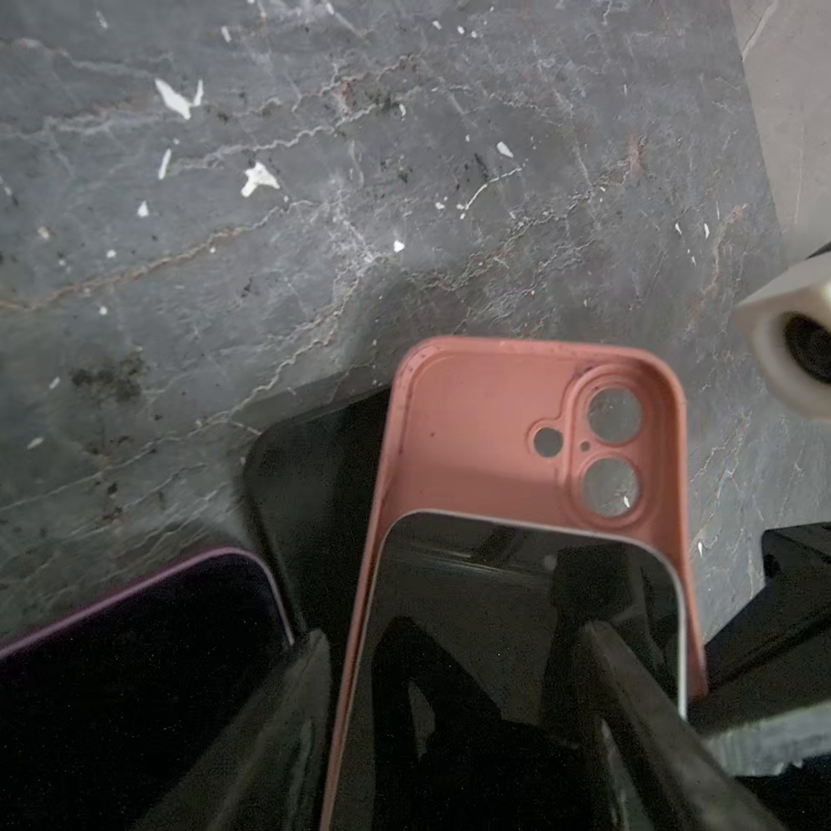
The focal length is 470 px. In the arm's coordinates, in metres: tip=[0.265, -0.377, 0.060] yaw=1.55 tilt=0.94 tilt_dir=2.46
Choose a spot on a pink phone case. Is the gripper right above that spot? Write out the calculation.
Pink phone case: pixel (482, 426)
Going straight down, the gripper lands at: (436, 654)
Gap right in the picture: about 0.015 m
Gap up in the picture: about 0.048 m
Picture right, in the arm's axes = (cos(yaw), sin(yaw)) = (cos(1.55), sin(1.55)) = (0.021, 1.000)
Picture up, in the arm's axes = (-sin(yaw), cos(yaw)) = (-1.000, 0.021)
Move = gap right * picture right + gap up * picture up = 0.015 * (0.021, 1.000) + 0.048 * (-1.000, 0.021) = (-0.048, 0.016) m
Goal = tip + move = (0.265, -0.377) + (-0.048, 0.016) = (0.217, -0.361) m
Length of the move = sqrt((-0.048)^2 + 0.016^2) = 0.051 m
Lined up (within 0.02 m)? 0.051 >= 0.02, so no
